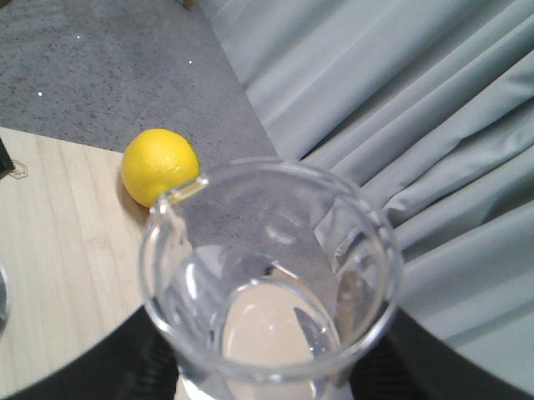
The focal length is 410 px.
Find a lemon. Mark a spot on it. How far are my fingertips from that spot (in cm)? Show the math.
Where the fingertips would meet: at (272, 301), depth ≈ 11.7 cm
Lemon: at (160, 162), depth ≈ 33.3 cm
Ahead = object depth - fingertip depth = 33.3 - 11.7 = 21.6 cm
Right of the fingertips ≈ -9.0 cm
Down from the fingertips ≈ -5.5 cm
Distance = sqrt(ahead^2 + right^2 + down^2) = sqrt(21.6^2 + (-9.0)^2 + (-5.5)^2) = 24.0 cm
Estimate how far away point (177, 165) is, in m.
0.340
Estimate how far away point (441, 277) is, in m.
0.556
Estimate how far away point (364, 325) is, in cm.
9.1
